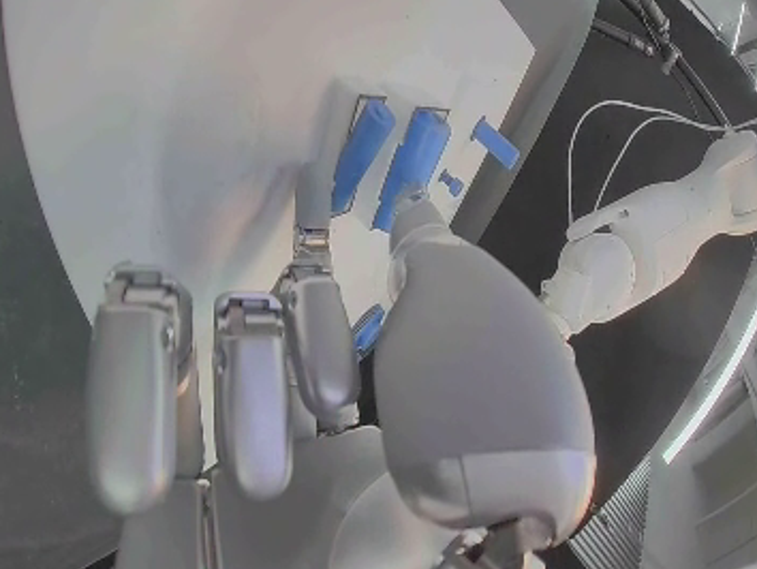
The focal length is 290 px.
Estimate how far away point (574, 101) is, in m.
0.54
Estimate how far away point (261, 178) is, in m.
0.12
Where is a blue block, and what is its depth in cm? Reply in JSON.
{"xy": [413, 165], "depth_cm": 14.7}
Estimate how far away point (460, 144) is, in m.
0.24
